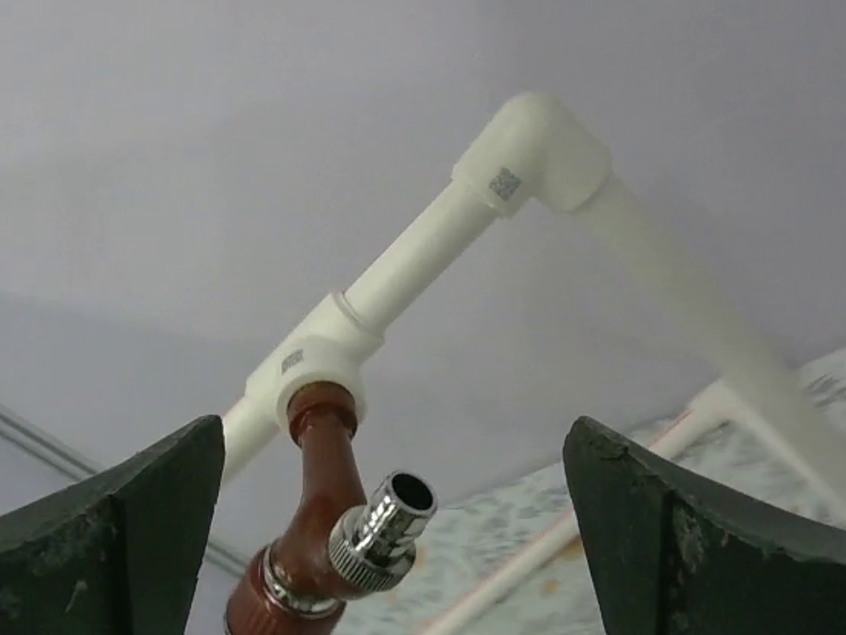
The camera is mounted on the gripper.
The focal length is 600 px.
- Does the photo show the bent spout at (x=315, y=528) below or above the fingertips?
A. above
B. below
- B.
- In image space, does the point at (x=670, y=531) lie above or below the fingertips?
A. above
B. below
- B.
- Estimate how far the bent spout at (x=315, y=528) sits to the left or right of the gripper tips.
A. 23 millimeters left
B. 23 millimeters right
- A.
